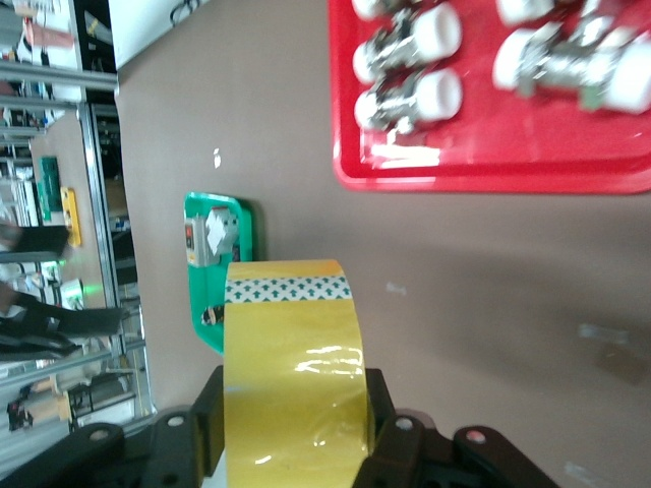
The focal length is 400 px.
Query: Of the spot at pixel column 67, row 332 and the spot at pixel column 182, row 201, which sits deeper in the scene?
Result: the spot at pixel column 182, row 201
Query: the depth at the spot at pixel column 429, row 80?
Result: 347 millimetres
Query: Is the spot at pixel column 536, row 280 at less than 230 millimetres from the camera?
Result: nope
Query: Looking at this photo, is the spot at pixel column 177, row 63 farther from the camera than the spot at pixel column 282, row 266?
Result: yep
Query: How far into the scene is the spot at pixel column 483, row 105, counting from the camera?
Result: 355 millimetres
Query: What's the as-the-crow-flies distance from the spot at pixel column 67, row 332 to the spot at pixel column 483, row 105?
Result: 436 millimetres
